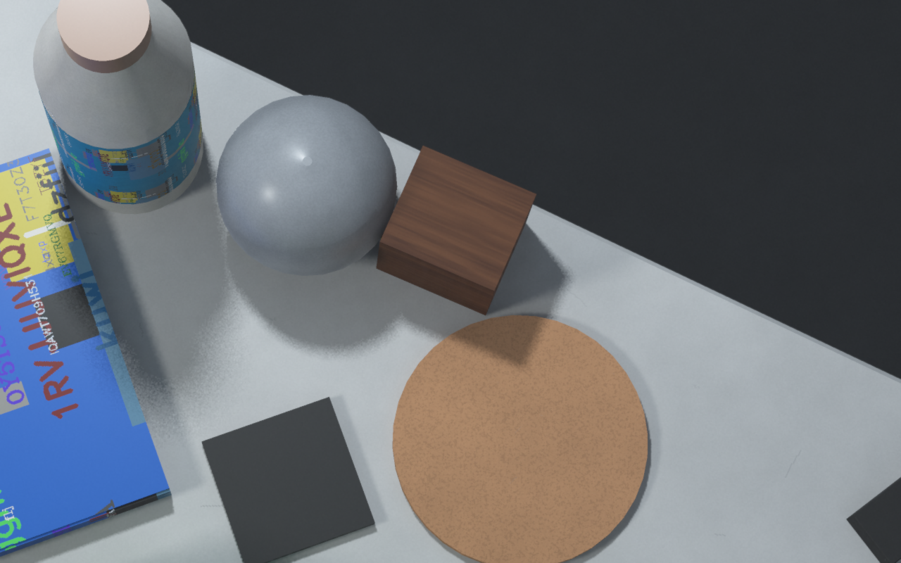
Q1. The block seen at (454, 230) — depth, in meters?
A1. 0.914

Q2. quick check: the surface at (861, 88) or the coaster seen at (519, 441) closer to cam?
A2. coaster seen at (519, 441)

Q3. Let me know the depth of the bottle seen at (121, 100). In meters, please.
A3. 0.837

